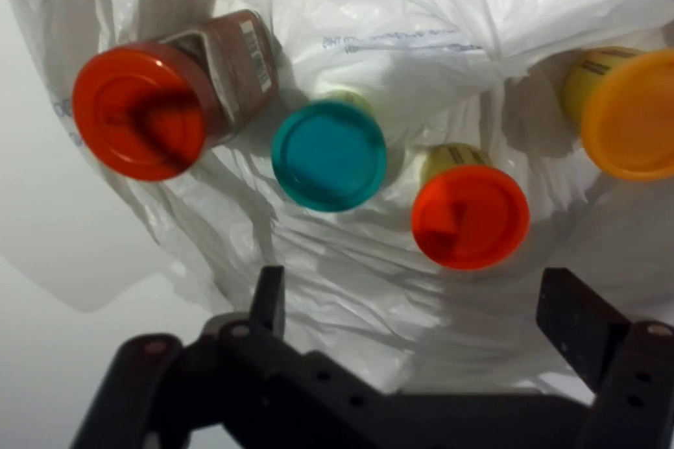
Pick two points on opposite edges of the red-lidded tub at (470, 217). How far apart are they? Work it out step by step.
Real span ≈ 4.7 cm
Opposite edges: (417, 196), (529, 224)
Span in the image = √((529 − 417)² + (224 − 196)²) = 115 px
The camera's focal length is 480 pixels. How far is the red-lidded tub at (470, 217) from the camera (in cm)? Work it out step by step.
Depth = focal length × real span ÷ span in the image = 480 × 4.7 ÷ 115 = 19.6 cm
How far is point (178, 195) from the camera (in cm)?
22.2
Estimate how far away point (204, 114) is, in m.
0.145
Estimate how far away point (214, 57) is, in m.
0.160
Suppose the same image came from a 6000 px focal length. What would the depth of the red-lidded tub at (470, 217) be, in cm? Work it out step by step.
Depth = focal length × real span ÷ span in the image = 6000 × 4.7 ÷ 115 = 245.2 cm
